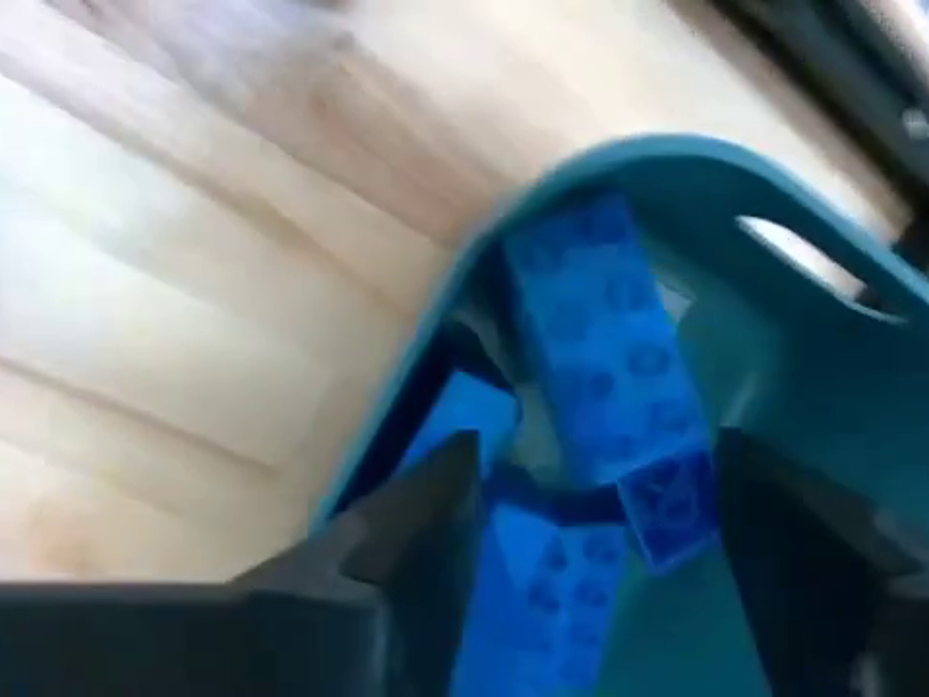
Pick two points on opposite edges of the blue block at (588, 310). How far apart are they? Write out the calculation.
Actual span ≈ 5.6 cm
Endpoints: (555, 217), (644, 463)
Span in the image = sqrt((644 - 555)^2 + (463 - 217)^2) = 262 px
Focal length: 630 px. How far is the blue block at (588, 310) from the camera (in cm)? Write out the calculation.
Distance = focal length * actual span / span in the image = 630 * 5.6 / 262 = 13.5 cm
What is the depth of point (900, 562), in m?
0.062
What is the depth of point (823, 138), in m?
0.195
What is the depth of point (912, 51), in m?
0.175
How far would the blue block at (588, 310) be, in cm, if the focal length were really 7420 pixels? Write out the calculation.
Distance = focal length * actual span / span in the image = 7420 * 5.6 / 262 = 158.6 cm
